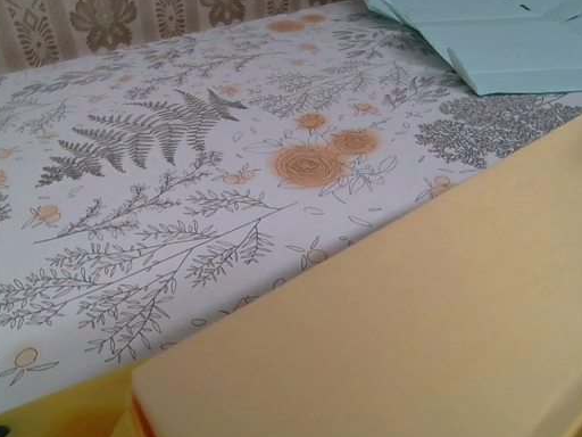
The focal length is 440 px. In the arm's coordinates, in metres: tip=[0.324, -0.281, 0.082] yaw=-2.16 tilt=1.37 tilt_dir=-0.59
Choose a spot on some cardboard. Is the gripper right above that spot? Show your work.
Cardboard: pixel (391, 400)
Where the gripper would land: (253, 375)
Gap right in the image ~ 0.022 m
Gap up in the image ~ -0.017 m
Image right, in the arm's axes = (cos(yaw), sin(yaw)) = (cos(-2.16), sin(-2.16)) = (-0.556, -0.831)
Image up, in the arm's axes = (-sin(yaw), cos(yaw)) = (0.831, -0.556)
Move = gap right * image right + gap up * image up = 0.022 * (-0.556, -0.831) + (-0.017) * (0.831, -0.556) = (-0.026, -0.009) m
Target = tip + move = (0.324, -0.281) + (-0.026, -0.009) = (0.298, -0.290) m
Distance to move = sqrt((-0.026)**2 + (-0.009)**2) = 0.028 m
Lined up (within 0.02 m)? 0.028 >= 0.02, so no
